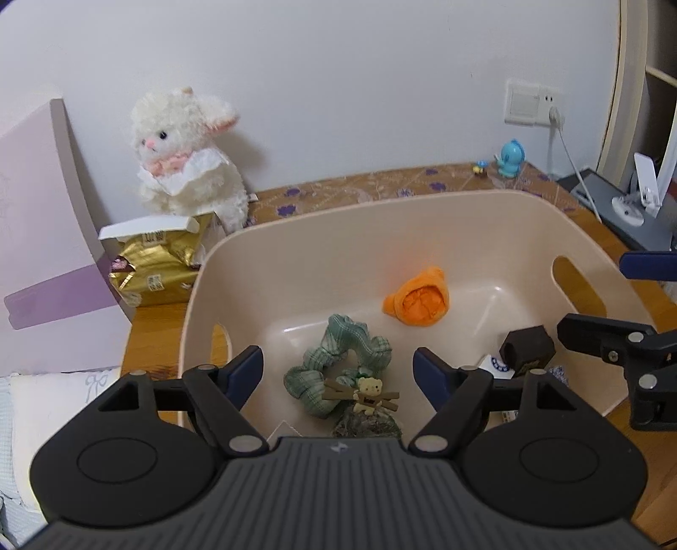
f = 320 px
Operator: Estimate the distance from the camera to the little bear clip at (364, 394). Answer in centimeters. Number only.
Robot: 20.7
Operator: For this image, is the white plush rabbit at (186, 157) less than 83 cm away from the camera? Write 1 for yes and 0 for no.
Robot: 1
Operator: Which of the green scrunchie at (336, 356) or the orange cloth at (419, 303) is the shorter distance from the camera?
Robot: green scrunchie
